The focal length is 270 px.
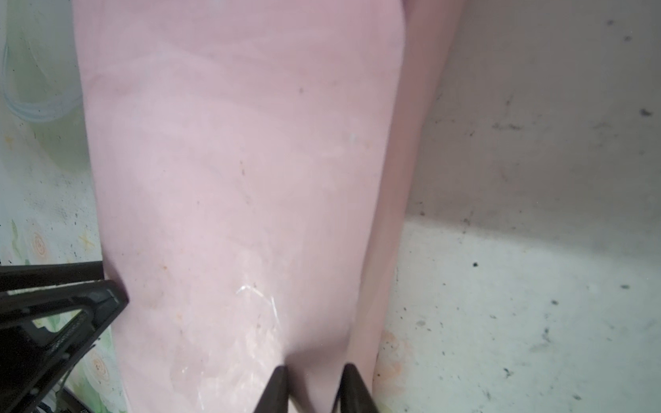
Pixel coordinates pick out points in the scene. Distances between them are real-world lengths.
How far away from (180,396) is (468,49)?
0.197 m

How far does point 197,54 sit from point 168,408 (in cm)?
15.1

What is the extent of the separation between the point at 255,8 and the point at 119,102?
6.8 cm

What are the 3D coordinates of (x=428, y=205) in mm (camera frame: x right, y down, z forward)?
(49, 0, 138)

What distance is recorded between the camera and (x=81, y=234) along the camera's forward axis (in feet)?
0.950

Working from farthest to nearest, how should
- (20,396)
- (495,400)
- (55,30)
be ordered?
(55,30), (495,400), (20,396)

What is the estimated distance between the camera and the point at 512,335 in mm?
131

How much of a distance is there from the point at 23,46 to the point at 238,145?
38.3cm

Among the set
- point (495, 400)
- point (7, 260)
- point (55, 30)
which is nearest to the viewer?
point (495, 400)

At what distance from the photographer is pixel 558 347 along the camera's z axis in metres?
0.124

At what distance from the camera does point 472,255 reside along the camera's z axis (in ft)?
0.436

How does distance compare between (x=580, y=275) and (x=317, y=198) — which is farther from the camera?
(x=580, y=275)

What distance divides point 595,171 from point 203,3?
0.148m

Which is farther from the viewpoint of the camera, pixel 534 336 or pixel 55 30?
pixel 55 30

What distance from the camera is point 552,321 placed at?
12.4 cm

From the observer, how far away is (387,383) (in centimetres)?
16.0

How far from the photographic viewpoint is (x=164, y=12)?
79mm

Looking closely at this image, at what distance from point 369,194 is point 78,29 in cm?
12.6

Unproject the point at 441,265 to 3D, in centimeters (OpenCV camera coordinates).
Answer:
(5.6, 2.9, 13.9)

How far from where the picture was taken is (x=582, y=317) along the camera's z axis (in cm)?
12.0

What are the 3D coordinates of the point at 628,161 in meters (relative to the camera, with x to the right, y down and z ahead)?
(0.111, -0.015, 0.109)

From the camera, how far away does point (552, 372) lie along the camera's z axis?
126 millimetres

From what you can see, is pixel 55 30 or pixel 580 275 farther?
pixel 55 30
